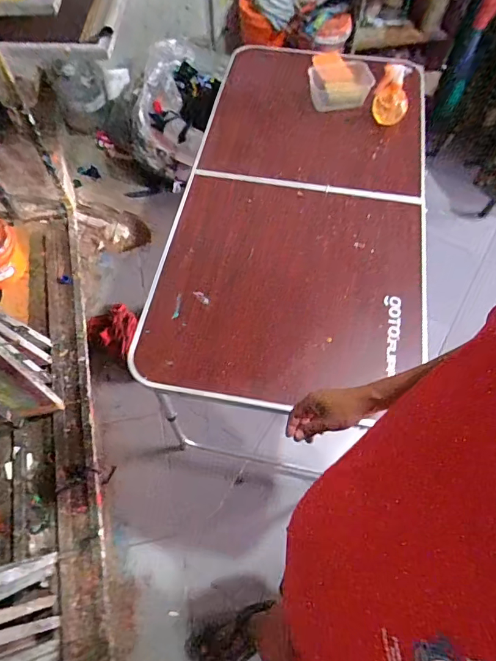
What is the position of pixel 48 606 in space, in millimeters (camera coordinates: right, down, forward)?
(-513, 709, 1143)

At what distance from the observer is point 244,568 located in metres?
1.330

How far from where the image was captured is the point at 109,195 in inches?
81.18

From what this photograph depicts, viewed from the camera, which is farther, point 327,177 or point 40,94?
point 40,94

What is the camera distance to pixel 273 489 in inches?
55.25

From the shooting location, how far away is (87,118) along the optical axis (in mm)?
2181

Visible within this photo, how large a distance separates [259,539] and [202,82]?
1.831m

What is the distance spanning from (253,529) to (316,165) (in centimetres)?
113.3

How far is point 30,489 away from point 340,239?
3.756 ft

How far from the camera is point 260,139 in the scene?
130.8cm

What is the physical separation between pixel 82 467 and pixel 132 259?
782 mm

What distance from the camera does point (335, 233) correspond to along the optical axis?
108.1cm

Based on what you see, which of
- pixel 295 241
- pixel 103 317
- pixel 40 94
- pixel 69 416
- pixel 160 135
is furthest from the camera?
pixel 40 94

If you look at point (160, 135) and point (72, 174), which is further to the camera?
point (72, 174)

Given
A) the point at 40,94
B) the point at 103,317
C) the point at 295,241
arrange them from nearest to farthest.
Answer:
1. the point at 295,241
2. the point at 103,317
3. the point at 40,94

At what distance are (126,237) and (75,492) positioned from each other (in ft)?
3.479

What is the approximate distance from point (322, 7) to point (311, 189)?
3.245 ft

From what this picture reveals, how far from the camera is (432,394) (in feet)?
1.932

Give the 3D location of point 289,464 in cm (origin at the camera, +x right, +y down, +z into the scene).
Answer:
(13.1, 42.6, 141.2)

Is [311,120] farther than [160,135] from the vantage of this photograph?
No

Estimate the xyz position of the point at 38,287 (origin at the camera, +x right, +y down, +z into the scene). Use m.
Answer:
(-0.806, -0.166, 1.713)

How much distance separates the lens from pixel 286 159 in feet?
4.420

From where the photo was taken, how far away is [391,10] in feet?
5.823
